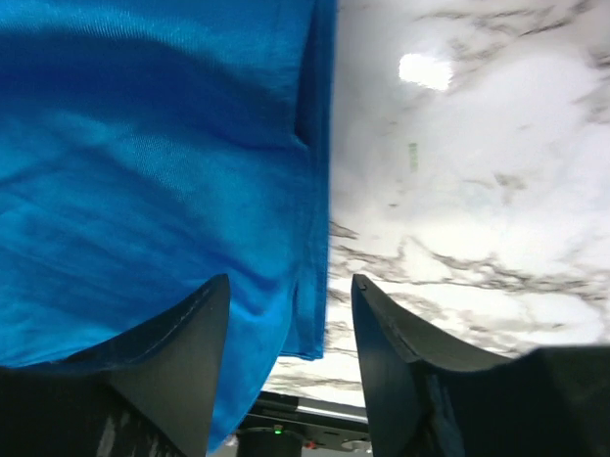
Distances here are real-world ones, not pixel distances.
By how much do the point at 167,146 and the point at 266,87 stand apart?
0.047m

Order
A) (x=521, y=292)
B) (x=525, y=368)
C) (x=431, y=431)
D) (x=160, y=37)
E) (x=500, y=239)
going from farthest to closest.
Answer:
(x=521, y=292), (x=500, y=239), (x=160, y=37), (x=431, y=431), (x=525, y=368)

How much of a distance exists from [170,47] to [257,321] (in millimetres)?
143

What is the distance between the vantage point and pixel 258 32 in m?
0.110

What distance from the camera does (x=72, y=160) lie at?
5.82 inches

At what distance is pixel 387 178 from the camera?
0.152 meters

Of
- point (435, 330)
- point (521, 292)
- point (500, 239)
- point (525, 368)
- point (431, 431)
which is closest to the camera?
point (525, 368)

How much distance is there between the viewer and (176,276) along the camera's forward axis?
19.7 cm

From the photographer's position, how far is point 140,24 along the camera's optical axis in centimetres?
10.9

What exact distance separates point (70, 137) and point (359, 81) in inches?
4.15

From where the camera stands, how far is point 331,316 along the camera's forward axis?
0.230 metres

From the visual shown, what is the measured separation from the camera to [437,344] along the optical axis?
7.9 cm

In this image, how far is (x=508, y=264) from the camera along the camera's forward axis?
186 millimetres

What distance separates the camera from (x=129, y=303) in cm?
22.0

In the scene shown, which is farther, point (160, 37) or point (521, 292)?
point (521, 292)

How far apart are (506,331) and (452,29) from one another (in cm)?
18.8

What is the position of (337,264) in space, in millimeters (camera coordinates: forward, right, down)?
(193, 16, 18)

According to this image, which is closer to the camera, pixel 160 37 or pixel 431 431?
pixel 431 431

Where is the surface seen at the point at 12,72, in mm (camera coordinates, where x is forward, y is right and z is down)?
(123, -95, -50)

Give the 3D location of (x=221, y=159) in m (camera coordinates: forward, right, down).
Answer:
(0.147, -0.032, -0.026)

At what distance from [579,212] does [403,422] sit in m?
0.136
